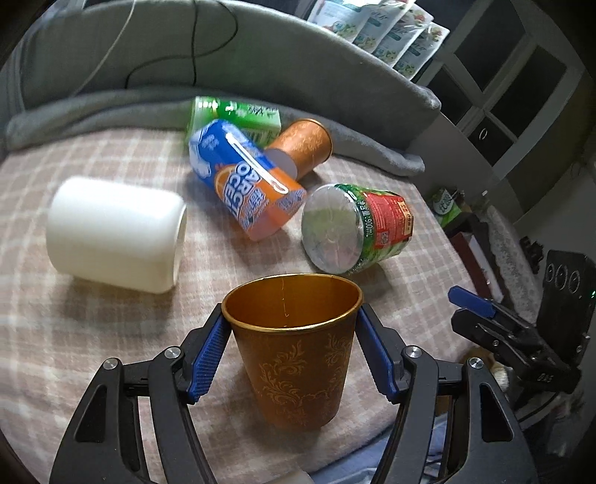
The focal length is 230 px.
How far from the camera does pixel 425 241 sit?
0.362 meters

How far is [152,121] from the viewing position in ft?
0.780

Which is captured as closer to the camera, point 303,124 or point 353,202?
point 353,202

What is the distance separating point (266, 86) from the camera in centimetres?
29.4

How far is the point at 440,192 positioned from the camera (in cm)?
66.9

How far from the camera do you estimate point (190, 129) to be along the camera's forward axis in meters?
0.231

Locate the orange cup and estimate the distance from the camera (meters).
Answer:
[294,348], 0.086 meters

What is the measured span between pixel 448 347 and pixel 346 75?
1.487 ft

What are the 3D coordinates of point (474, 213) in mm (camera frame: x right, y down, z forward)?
(942, -180, 912)

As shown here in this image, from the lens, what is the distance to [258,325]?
13.9cm

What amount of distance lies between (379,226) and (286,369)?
0.449 ft

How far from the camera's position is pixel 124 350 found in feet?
0.392

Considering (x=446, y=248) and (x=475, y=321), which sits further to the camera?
(x=446, y=248)

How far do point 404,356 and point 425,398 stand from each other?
2.3cm

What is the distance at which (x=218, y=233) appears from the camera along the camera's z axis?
21.0 centimetres

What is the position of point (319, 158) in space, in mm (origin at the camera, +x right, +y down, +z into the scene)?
(32, -115, 280)

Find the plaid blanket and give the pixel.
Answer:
(93,328)

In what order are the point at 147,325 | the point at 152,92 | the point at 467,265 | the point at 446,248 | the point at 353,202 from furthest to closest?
1. the point at 467,265
2. the point at 446,248
3. the point at 152,92
4. the point at 353,202
5. the point at 147,325

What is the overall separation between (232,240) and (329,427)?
19.1 centimetres
